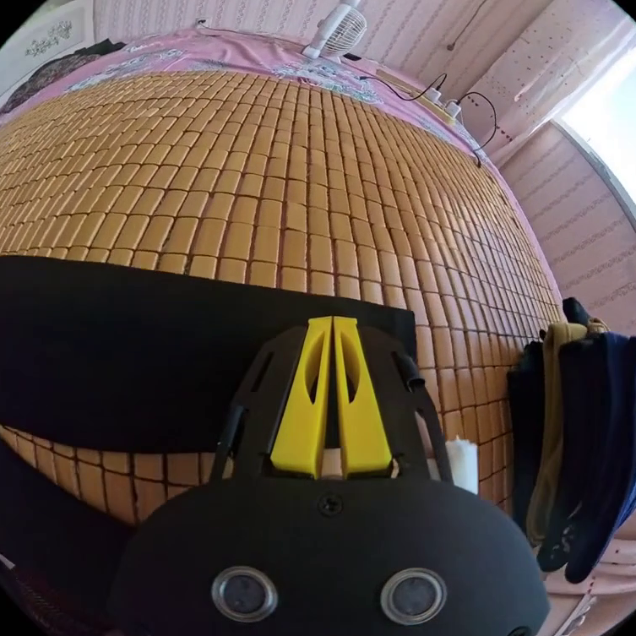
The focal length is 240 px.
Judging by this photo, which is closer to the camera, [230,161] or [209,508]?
[209,508]

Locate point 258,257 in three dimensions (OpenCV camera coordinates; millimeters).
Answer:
(-45, -45, 171)

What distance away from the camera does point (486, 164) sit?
49.7cm

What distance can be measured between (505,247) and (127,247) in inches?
19.97

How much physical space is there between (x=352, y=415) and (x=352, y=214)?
20.1 cm

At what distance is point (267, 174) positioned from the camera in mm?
209

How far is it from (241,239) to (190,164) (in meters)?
0.12

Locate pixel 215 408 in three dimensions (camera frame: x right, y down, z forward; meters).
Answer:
(-0.060, 0.052, 0.125)

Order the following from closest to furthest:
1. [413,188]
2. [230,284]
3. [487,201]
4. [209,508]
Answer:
[209,508] < [230,284] < [413,188] < [487,201]

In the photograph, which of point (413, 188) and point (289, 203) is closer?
point (289, 203)

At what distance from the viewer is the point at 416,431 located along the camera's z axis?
0.204 feet

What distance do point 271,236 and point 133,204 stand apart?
13.0 cm

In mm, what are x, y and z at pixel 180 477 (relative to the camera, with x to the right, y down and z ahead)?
(-81, 91, 106)

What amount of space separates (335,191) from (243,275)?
14.0cm

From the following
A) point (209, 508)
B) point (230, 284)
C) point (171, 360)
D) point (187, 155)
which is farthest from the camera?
point (187, 155)

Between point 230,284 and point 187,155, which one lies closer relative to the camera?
point 230,284

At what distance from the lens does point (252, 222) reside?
18.2cm

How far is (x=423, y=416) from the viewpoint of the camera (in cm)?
6.6

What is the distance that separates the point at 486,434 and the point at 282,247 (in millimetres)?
250

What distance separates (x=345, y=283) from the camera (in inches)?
7.27

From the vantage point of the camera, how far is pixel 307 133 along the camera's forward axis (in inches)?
10.27

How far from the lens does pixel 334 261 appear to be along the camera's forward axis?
190mm

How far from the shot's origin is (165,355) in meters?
0.12
